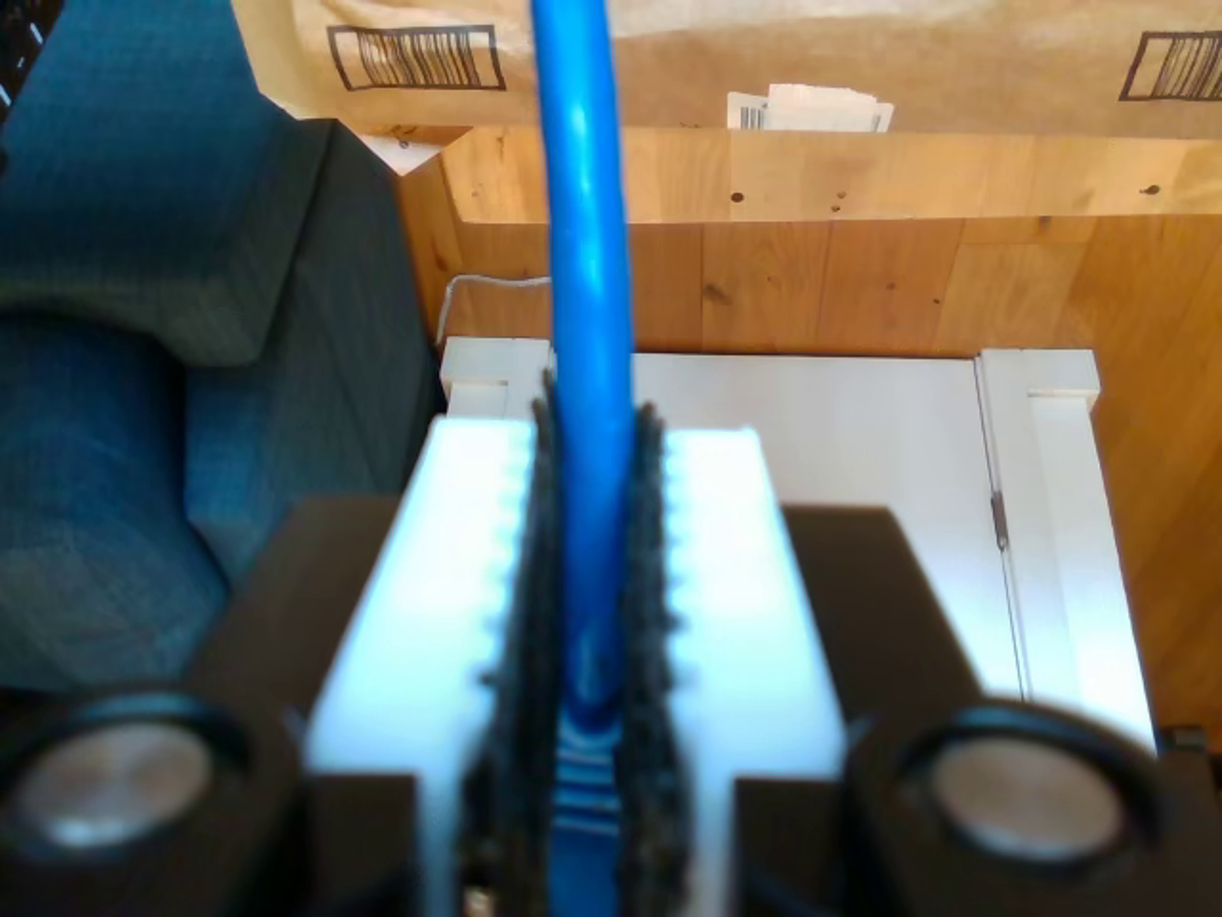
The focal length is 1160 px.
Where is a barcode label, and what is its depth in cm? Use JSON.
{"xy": [430, 56], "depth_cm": 52.9}
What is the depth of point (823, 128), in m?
0.565
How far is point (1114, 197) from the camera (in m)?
0.724
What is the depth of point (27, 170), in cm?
114.6
